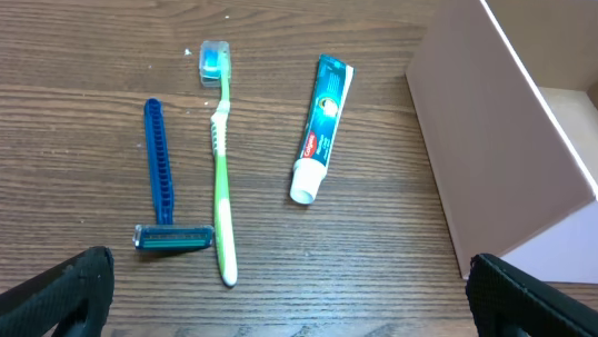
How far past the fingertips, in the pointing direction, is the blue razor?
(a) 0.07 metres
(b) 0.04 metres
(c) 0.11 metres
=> (c) 0.11 metres
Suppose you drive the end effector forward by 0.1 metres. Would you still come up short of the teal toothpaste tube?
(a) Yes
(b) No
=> (a) Yes
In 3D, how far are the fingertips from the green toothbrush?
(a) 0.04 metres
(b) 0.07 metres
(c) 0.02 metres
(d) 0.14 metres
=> (d) 0.14 metres
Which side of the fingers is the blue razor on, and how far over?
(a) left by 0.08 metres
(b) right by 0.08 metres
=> (a) left by 0.08 metres
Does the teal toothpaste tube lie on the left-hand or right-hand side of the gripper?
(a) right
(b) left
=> (a) right
